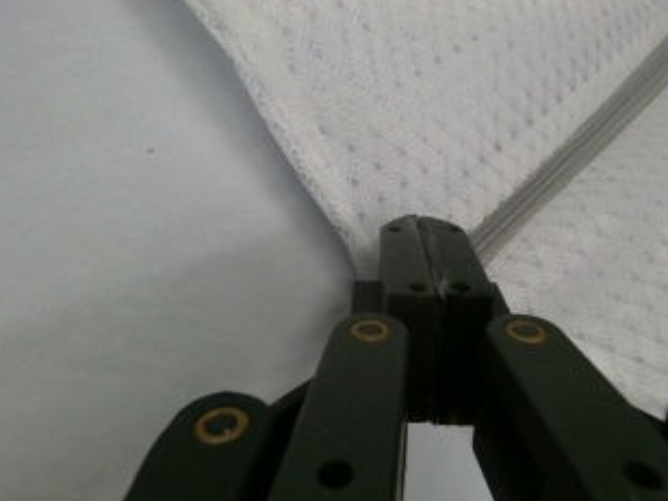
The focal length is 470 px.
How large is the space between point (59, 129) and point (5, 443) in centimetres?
5.3

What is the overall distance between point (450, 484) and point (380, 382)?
0.214 feet

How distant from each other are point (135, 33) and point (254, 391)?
0.244ft

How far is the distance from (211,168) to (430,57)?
7.0 cm

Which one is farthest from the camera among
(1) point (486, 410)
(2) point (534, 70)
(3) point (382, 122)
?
(2) point (534, 70)

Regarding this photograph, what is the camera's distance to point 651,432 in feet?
0.164

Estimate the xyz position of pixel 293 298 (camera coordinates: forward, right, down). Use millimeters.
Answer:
(100, -8, 10)

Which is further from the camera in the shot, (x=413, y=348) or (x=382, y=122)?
(x=382, y=122)

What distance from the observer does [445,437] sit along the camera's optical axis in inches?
4.03

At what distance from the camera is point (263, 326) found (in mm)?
96

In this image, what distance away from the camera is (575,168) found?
0.516 feet

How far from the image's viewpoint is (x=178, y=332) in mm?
89

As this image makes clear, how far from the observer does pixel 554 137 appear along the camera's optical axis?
0.503 ft

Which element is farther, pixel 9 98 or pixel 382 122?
pixel 382 122

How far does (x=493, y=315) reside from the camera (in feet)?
0.257

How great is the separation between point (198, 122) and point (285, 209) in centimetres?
2.5

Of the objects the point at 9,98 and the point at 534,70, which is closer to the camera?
the point at 9,98

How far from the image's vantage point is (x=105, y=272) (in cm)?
8.6

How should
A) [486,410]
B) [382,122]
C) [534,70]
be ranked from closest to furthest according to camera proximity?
[486,410]
[382,122]
[534,70]

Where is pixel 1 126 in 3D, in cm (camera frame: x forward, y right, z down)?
(8.4, -5.6, -2.1)

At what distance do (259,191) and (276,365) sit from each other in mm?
36

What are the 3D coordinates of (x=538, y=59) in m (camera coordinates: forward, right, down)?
(0.153, 0.069, -0.064)

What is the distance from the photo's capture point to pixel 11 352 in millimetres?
78
